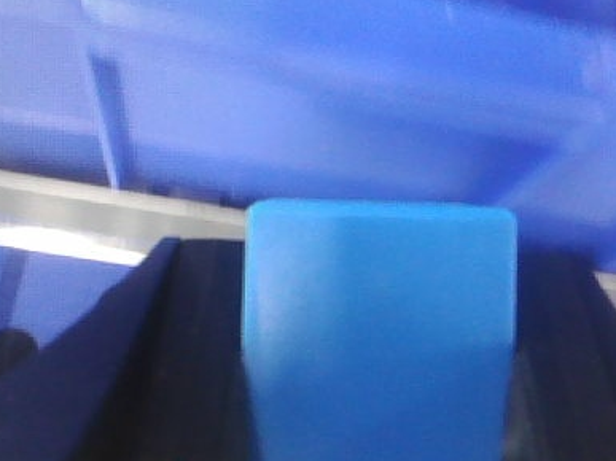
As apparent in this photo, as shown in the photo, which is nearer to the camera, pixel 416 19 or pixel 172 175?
pixel 416 19

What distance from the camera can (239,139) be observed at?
260mm

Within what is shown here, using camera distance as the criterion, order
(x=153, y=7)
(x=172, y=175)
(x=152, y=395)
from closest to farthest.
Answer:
(x=152, y=395) → (x=153, y=7) → (x=172, y=175)

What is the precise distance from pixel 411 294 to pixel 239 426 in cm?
2.6

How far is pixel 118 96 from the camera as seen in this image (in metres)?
0.236

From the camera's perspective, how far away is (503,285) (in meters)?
0.099

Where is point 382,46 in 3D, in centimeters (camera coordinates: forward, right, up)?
(17.3, 1.7, 4.1)

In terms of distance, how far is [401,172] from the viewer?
26.1cm

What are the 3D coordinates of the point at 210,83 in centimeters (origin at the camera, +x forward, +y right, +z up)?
(21.4, -2.7, 4.0)

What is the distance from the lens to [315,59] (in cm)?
17.4

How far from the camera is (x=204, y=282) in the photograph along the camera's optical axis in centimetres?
10.7

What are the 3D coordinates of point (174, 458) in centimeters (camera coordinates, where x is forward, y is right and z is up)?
(8.4, -1.3, -2.3)

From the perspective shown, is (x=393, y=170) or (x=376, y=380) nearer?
(x=376, y=380)

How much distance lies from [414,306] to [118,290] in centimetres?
3.7

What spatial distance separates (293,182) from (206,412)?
0.208 metres

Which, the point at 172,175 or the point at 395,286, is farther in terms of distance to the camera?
the point at 172,175

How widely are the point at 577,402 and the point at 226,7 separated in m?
0.117

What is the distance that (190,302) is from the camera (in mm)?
104

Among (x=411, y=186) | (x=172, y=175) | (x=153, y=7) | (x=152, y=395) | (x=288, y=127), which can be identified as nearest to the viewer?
(x=152, y=395)

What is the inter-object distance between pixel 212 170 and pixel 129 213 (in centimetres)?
5.4

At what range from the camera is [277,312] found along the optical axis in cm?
9.9

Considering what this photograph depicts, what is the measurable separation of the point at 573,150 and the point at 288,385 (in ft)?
0.458

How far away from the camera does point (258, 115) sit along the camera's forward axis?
23.4 centimetres
